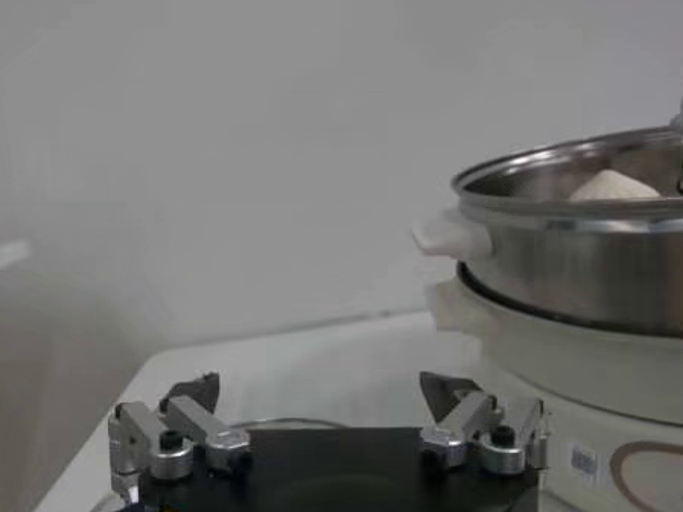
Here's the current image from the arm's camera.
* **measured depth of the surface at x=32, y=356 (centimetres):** 74
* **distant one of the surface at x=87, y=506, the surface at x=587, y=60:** surface at x=587, y=60
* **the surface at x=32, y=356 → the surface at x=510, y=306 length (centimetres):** 73
